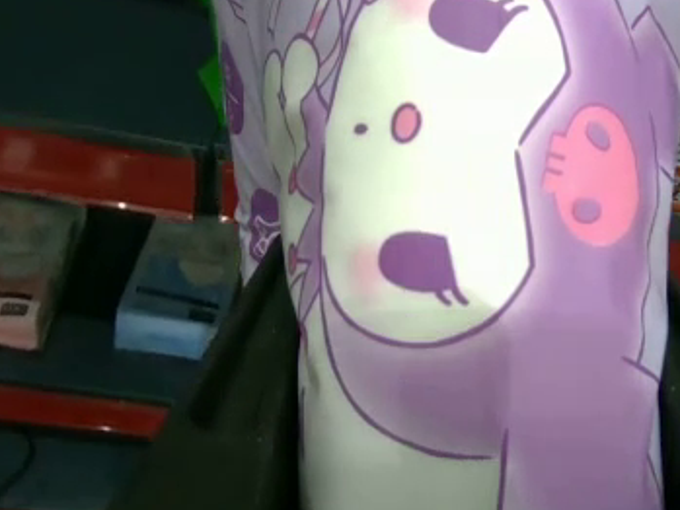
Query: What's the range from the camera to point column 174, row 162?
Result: It's roughly 15.5 inches from the lens.
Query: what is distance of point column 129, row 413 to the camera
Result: I'd say 28.9 inches.
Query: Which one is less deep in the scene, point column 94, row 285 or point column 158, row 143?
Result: Point column 158, row 143 is in front.
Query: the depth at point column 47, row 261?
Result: Approximately 29.8 inches.
